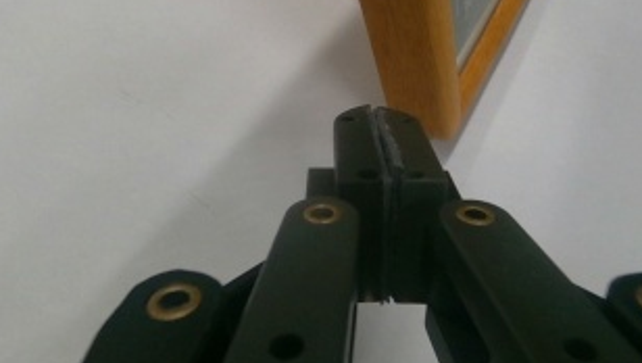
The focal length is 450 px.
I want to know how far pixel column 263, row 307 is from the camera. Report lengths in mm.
I'd say 56 mm.
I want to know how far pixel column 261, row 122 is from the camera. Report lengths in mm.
I'd say 151 mm.
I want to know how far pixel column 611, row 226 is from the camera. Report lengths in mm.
I'd say 145 mm.
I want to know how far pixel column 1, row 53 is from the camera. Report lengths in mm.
I'd say 153 mm.
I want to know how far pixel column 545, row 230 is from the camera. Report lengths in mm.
I'd say 143 mm.
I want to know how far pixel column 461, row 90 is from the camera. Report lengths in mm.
I'd say 140 mm.
